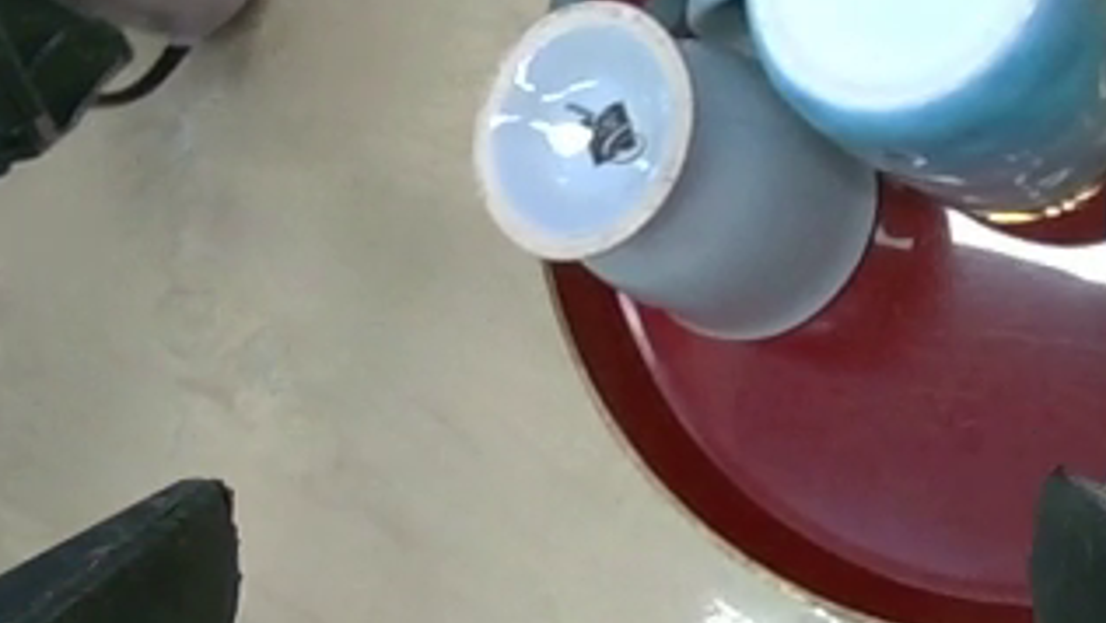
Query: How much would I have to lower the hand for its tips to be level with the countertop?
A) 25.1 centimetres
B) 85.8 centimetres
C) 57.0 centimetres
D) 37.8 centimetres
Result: A
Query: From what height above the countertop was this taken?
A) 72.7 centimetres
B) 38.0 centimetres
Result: B
